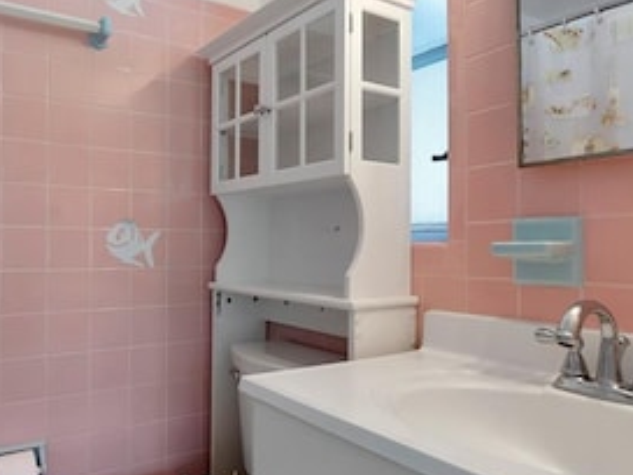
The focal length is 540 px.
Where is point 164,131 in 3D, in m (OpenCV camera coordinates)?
(-0.47, -0.32, 1.56)

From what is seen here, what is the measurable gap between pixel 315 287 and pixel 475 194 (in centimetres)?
51

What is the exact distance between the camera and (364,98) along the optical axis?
1.24m

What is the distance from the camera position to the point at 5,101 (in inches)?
50.3

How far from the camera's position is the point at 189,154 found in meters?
1.61

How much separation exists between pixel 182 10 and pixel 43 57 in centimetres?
46

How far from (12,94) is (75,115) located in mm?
164

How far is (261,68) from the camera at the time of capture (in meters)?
1.40

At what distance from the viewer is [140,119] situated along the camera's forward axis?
4.95 ft

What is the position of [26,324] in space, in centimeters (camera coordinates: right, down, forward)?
(-77, 23, 133)

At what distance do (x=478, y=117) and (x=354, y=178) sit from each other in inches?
11.1

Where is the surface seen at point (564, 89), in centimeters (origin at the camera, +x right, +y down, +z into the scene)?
(43, -27, 103)

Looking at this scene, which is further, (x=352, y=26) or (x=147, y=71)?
(x=147, y=71)

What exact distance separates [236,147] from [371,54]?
47 centimetres

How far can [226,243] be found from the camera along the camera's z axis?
162 centimetres

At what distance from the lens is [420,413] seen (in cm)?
93

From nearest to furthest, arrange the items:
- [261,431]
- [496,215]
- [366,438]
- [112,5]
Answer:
[366,438] → [261,431] → [496,215] → [112,5]

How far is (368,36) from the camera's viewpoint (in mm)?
1241

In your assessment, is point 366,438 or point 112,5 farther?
point 112,5

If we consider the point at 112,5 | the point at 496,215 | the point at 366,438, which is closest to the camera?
the point at 366,438

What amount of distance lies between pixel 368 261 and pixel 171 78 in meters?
0.84

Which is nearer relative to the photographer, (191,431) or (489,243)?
(489,243)

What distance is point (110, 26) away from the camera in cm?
138
